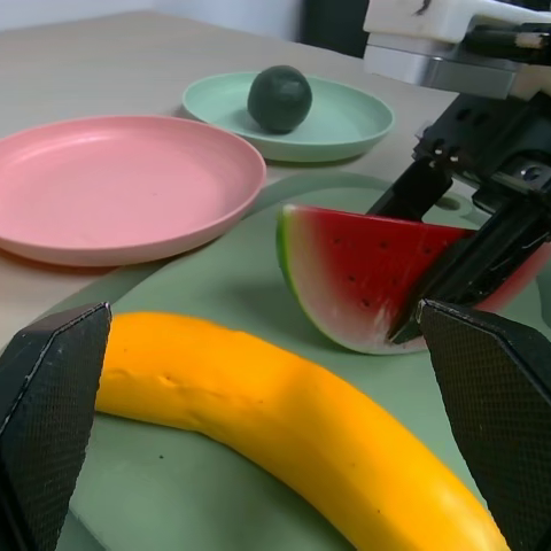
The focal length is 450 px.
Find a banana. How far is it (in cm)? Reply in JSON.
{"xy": [191, 373], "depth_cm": 15.4}
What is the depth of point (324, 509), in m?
0.130
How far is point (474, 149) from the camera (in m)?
0.181
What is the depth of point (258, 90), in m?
0.394
